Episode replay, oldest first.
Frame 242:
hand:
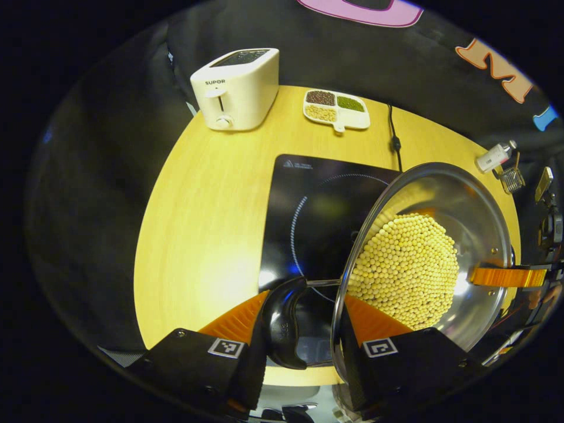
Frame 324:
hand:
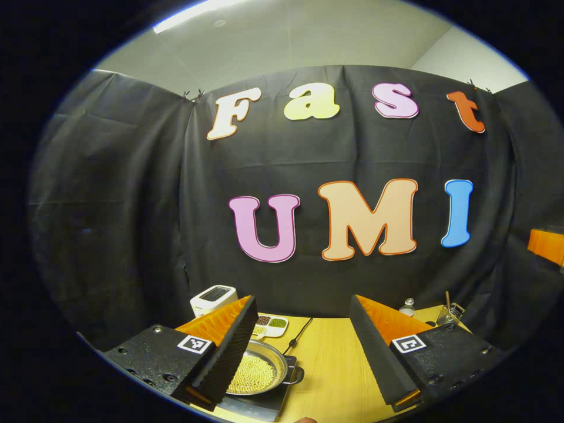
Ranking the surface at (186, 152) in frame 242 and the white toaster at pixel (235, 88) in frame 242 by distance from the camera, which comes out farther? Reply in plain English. The surface at (186, 152) in frame 242 is further away.
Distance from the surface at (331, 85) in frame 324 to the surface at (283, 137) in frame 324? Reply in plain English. They're about 349 millimetres apart.
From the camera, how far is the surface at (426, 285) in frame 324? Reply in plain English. Around 516 millimetres.
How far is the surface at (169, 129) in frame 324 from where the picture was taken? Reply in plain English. Somewhere near 815 millimetres.
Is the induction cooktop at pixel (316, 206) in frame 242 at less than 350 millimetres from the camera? Yes.
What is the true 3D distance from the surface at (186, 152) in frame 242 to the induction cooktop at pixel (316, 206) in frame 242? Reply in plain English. Approximately 277 millimetres.
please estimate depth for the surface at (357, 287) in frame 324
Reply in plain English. Depth: 599 millimetres.
